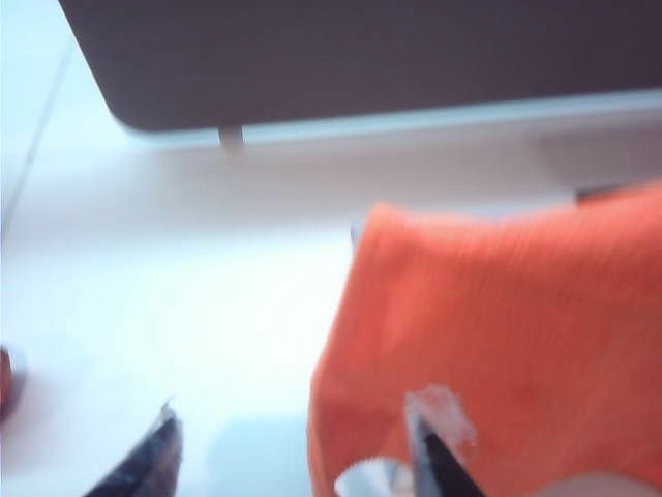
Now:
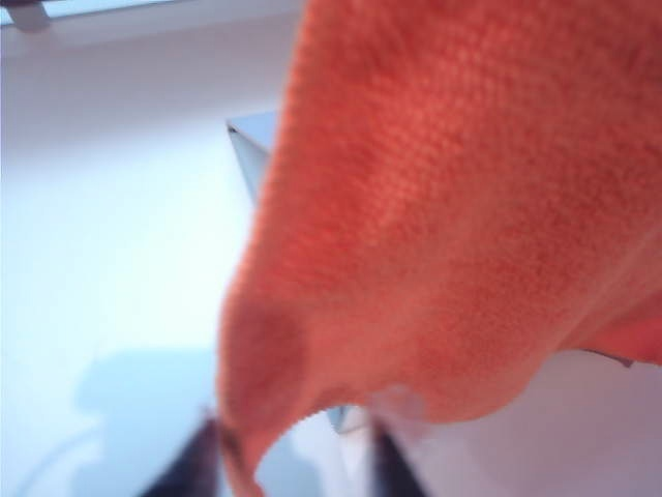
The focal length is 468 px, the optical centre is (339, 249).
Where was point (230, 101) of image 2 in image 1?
[358, 214]
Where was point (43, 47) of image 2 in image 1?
[238, 161]
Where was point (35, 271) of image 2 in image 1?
[201, 321]
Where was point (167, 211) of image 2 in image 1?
[296, 292]
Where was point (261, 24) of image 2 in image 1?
[394, 155]
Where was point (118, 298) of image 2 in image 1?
[250, 351]
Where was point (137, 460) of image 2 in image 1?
[238, 476]
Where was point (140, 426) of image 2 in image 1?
[245, 450]
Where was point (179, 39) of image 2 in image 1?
[331, 163]
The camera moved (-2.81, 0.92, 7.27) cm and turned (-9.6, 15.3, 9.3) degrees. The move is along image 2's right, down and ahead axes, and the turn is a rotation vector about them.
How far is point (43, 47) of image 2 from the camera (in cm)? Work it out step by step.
Match in image 1: (238, 161)
Lens distortion: small
Corrected for the turn = (238, 161) rotated by (9.6, -15.3, -9.3) degrees = (64, 94)
Shift in y = 94 - 47 = 47 px
Pixels from centre = 94 - 249 = -155 px
Depth = (focal length × move down - pixels from centre × move ahead) / shift = (468 × 0.92 - (-155) × 7.27) / 47 = (430.56 - (-1126.85)) / 47 = 1557.41 / 47 = 33.1 cm
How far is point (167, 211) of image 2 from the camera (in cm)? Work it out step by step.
Match in image 1: (296, 292)
Lens distortion: small
Corrected for the turn = (296, 292) rotated by (9.6, -15.3, -9.3) degrees = (166, 231)
Shift in y = 231 - 211 = 20 px
Pixels from centre = 231 - 249 = -18 px
Depth = (focal length × move down - pixels from centre × move ahead) / shift = (468 × 0.92 - (-18) × 7.27) / 20 = (430.56 - (-130.86)) / 20 = 561.42 / 20 = 28.1 cm
